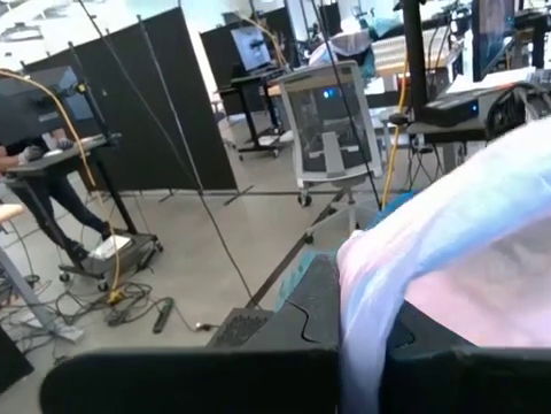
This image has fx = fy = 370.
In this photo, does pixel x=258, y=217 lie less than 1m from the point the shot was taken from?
no
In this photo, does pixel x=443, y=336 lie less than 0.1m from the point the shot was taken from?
yes
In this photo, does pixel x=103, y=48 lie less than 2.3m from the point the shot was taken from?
no
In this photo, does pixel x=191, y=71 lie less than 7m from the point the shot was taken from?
yes
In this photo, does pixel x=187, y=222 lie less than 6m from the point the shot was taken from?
yes
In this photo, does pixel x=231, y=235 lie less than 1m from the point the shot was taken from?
no
